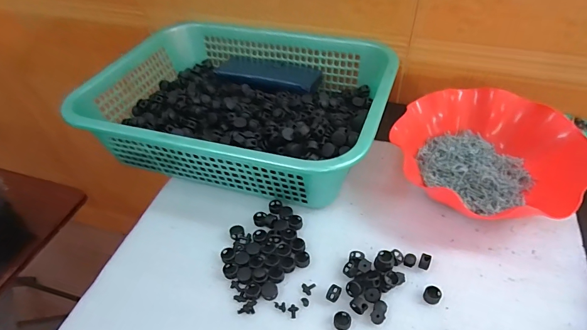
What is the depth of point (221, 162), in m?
0.474
